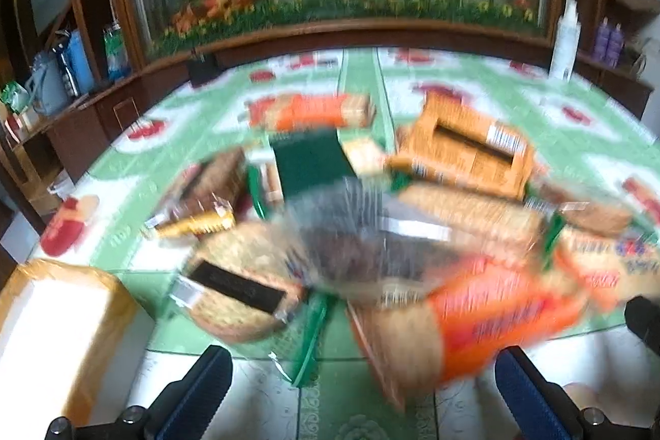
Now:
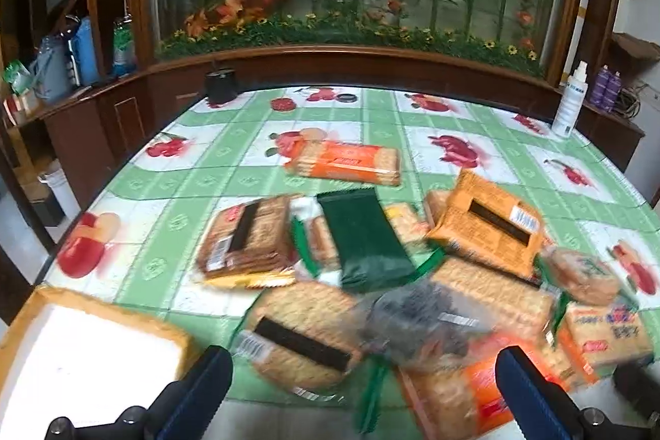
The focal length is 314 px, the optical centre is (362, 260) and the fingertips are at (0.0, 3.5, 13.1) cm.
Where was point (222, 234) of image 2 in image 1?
[175, 190]
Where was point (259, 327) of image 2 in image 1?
[195, 273]
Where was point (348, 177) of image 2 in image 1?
[313, 124]
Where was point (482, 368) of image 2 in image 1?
[445, 300]
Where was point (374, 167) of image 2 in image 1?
[340, 112]
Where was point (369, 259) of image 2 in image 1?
[313, 188]
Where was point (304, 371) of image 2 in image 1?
[233, 314]
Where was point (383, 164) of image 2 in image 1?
[349, 108]
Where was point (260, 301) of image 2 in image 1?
[200, 246]
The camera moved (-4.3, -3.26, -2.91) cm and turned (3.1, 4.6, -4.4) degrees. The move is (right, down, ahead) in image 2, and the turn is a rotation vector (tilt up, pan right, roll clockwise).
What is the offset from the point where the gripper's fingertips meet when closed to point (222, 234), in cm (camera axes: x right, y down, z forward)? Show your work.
Match in image 1: (175, 190)
Lens distortion: too large to triangulate
Estimated depth ≈ 21.3 cm
Right of the camera ≈ -10.3 cm
Down from the camera ≈ -1.9 cm
From the fingertips = (right, down, depth) - fingertips = (-10.3, -1.9, 21.3) - (0.0, 3.5, 13.1) = (-10.3, -5.4, 8.2) cm
Between the fingers? no
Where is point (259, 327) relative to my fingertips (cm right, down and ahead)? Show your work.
Match in image 1: (195, 273)
Lens distortion: too large to triangulate
Estimated depth ≈ 17.2 cm
Right of the camera ≈ -6.0 cm
Down from the camera ≈ 3.9 cm
From the fingertips = (right, down, depth) - fingertips = (-6.0, 3.9, 17.2) - (0.0, 3.5, 13.1) = (-6.0, 0.4, 4.1) cm
Between the fingers? no
